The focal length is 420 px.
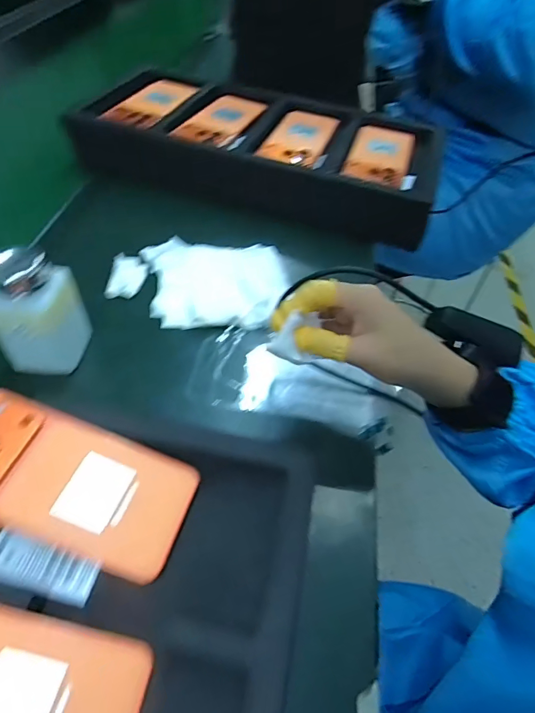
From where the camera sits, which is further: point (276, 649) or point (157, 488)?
point (157, 488)

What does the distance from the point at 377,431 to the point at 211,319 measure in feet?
0.615

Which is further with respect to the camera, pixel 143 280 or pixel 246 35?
pixel 246 35

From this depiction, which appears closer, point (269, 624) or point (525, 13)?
point (269, 624)

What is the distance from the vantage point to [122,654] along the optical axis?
9.35 inches

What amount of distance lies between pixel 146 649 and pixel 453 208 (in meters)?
0.855

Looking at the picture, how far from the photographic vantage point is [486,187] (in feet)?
2.675

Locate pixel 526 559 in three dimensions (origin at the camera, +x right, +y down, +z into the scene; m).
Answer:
(0.135, 0.106, 0.220)

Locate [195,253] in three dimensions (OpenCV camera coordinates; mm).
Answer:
(-79, -113, 465)

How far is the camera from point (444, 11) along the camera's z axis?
2.199ft

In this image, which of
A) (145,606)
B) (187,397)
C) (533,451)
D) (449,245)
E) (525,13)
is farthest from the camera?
(449,245)

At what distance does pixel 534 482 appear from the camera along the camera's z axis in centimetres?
29.1

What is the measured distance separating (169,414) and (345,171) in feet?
1.293

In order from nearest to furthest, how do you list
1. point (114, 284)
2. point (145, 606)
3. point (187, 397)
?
point (145, 606), point (187, 397), point (114, 284)

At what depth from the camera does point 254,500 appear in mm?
292

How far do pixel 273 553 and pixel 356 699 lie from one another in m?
0.092

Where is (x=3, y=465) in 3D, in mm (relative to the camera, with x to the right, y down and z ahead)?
(-170, 70, 273)

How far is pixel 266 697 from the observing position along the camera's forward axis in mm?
225

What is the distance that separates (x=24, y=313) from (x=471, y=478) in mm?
349

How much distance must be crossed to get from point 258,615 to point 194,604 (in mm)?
37

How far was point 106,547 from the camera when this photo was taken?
0.877 ft

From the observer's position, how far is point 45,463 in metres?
0.281

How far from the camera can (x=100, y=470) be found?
0.287 m
